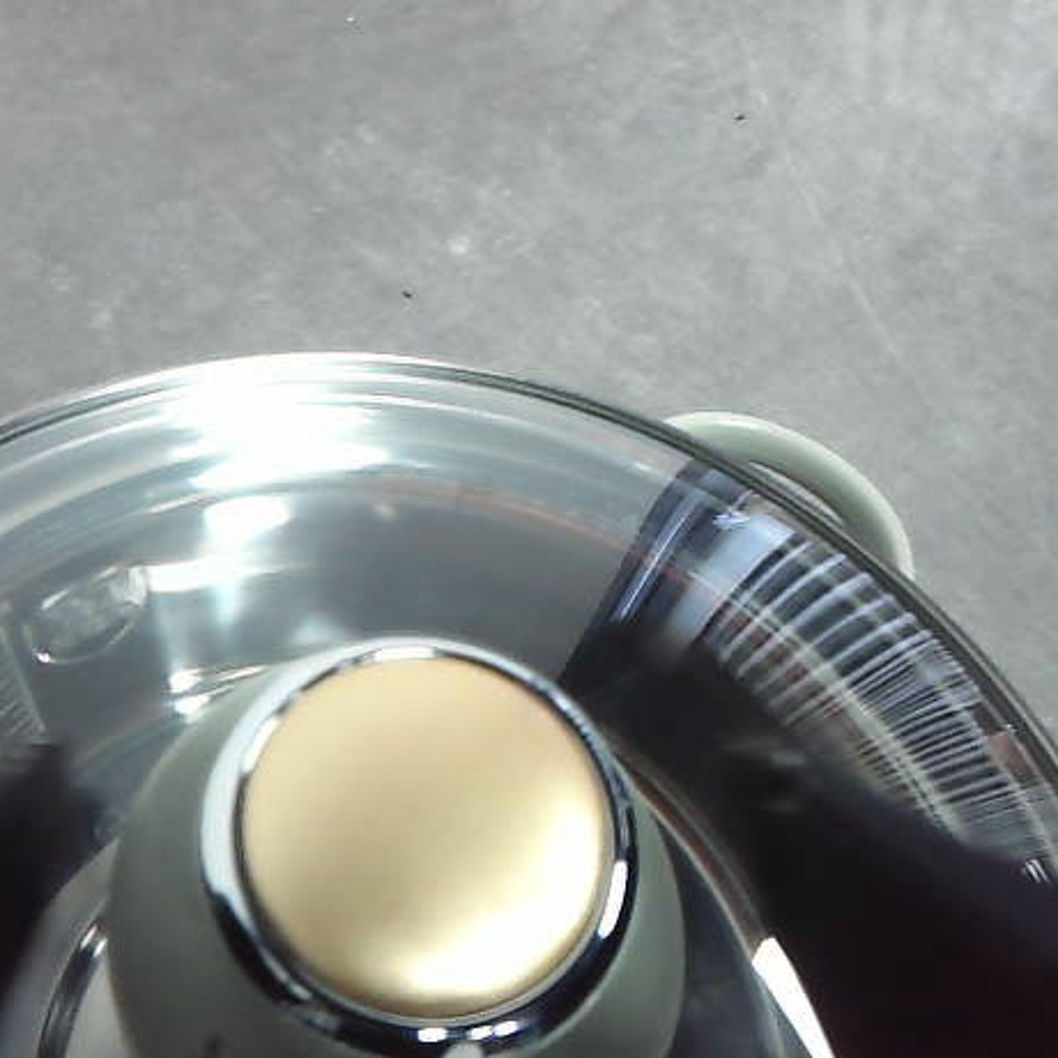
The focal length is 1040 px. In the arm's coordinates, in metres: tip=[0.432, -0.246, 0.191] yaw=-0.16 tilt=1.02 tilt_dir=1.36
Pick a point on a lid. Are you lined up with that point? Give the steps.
Lid: pixel (77, 576)
Spot straight below the gripper: (398, 764)
Gap right in the image ≈ -0.059 m
Gap up in the image ≈ 0.059 m
Image right, in the arm's axes = (cos(yaw), sin(yaw)) = (cos(-0.16), sin(-0.16)) = (0.987, -0.159)
Image up, in the arm's axes = (-sin(yaw), cos(yaw)) = (0.159, 0.987)
Move = gap right · image right + gap up · image up = -0.059 · (0.987, -0.159) + 0.059 · (0.159, 0.987) = (-0.049, 0.068) m
New position = tip + move = (0.432, -0.246) + (-0.049, 0.068) = (0.383, -0.178) m
Distance to move = √((-0.049)² + 0.068²) = 0.084 m
Lined up (within 0.02 m)? 0.084 ≥ 0.02, so no
